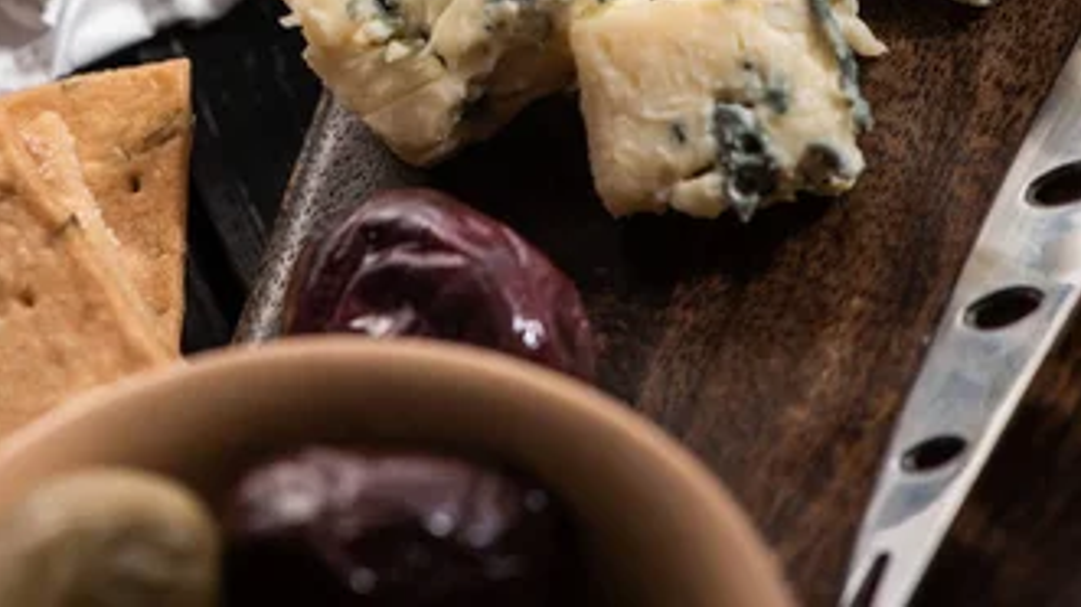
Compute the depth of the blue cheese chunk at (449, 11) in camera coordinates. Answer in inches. 10.6 inches or so.
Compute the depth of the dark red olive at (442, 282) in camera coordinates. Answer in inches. 9.9 inches or so.
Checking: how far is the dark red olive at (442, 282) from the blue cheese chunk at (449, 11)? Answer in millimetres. Estimated: 27 millimetres.
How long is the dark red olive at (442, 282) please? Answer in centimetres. About 2.4 centimetres, I think.
